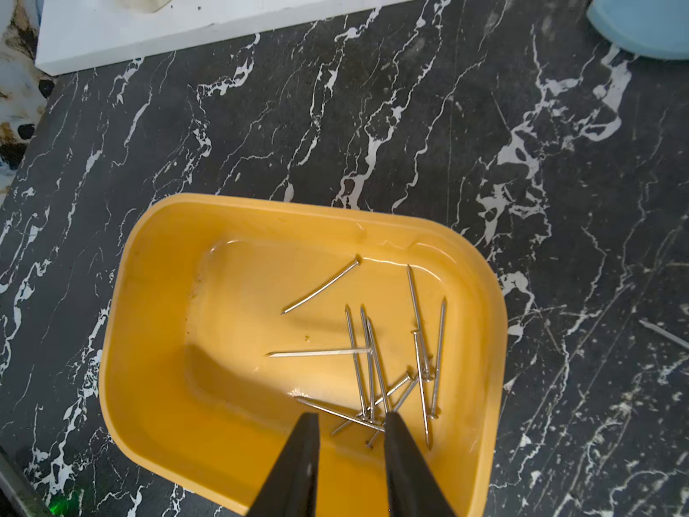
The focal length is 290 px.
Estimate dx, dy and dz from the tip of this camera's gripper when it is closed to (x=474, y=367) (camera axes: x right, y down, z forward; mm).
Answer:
(78, 12, 83)

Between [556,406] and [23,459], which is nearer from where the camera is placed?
[556,406]

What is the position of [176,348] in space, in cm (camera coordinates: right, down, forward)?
(-14.4, 7.3, 25.3)

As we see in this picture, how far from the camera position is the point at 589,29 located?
0.648ft

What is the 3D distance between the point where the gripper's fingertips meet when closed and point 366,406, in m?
0.125

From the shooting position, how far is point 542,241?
191 mm

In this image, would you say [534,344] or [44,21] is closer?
[534,344]

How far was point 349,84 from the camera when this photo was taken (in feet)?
0.819

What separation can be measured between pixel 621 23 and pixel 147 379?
411 millimetres

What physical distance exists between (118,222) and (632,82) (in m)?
0.446

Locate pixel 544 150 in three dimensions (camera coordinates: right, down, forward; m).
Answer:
(0.138, -0.070, 0.197)

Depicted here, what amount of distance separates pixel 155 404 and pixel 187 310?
0.235 feet

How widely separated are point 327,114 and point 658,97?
0.749ft

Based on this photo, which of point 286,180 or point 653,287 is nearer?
point 653,287

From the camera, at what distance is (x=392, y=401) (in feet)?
0.673

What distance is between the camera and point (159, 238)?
0.750 feet

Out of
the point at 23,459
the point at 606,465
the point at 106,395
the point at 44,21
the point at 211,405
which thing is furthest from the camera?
the point at 44,21

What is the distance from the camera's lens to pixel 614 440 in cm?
16.8

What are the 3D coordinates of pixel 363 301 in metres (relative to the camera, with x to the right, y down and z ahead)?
(0.014, 0.031, 0.220)

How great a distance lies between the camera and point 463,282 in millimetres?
183

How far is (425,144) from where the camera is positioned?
223 mm

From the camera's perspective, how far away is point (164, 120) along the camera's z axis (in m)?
0.305

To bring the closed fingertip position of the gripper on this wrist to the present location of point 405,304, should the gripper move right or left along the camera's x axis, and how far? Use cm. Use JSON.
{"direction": "right", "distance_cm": 4.1}

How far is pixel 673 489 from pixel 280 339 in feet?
0.846

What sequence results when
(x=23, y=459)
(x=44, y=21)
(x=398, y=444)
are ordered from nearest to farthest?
(x=398, y=444) → (x=23, y=459) → (x=44, y=21)

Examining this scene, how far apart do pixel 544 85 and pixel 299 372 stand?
10.50 inches

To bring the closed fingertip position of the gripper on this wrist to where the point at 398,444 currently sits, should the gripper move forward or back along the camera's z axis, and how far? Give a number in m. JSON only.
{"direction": "back", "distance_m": 0.020}
